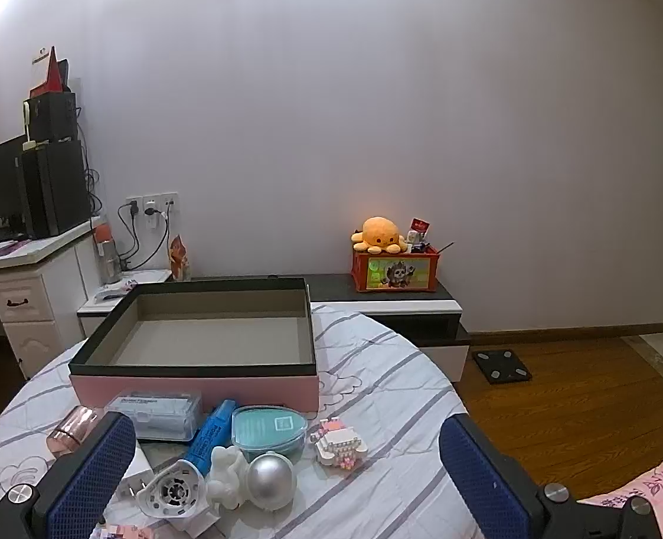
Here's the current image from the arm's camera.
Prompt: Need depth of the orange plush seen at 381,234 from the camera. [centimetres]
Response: 136.7 cm

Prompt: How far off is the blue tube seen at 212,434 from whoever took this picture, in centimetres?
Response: 29.5 cm

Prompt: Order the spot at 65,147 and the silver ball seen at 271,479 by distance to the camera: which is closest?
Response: the silver ball seen at 271,479

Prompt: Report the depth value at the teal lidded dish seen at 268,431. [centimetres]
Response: 29.6 cm

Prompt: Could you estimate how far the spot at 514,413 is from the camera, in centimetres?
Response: 132.1 cm

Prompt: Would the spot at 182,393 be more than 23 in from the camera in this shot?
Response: no

